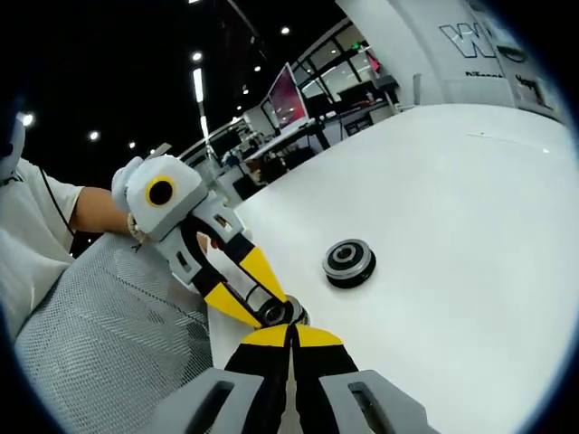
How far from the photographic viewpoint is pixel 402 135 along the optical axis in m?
0.36

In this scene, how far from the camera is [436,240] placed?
5.11 inches

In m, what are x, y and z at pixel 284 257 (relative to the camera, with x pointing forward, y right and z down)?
(0.226, -0.010, 0.035)

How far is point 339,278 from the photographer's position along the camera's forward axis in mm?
141

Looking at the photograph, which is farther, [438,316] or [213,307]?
[213,307]

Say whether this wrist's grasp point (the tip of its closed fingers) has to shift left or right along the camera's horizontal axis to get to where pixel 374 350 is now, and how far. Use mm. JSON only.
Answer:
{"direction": "right", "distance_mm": 48}

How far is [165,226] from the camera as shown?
145 millimetres

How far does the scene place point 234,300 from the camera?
0.13 metres

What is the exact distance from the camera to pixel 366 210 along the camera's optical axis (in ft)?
0.71

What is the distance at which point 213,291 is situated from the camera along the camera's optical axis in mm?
137

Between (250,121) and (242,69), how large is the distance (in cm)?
167.3

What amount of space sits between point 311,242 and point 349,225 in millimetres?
48

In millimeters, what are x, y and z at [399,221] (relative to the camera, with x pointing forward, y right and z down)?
(172, 108, -6)

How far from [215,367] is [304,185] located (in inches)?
13.86

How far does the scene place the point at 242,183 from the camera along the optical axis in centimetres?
316.9

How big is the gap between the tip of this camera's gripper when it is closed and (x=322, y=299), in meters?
0.03

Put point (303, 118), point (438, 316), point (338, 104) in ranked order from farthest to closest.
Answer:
point (338, 104) > point (303, 118) > point (438, 316)

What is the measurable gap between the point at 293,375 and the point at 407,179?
25.6 centimetres

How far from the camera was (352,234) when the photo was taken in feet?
0.64

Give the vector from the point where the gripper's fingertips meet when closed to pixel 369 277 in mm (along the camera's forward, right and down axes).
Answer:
(16, 58, -22)

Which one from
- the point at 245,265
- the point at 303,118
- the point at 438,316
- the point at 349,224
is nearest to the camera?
the point at 438,316

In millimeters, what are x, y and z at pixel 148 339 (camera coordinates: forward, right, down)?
(134, -153, 119)

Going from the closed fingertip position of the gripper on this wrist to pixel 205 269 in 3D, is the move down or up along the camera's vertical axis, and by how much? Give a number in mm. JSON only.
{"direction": "up", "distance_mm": 27}

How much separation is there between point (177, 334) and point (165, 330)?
16mm

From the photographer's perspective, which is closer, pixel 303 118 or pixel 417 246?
pixel 417 246

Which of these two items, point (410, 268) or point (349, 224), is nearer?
point (410, 268)

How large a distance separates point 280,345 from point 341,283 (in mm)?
78
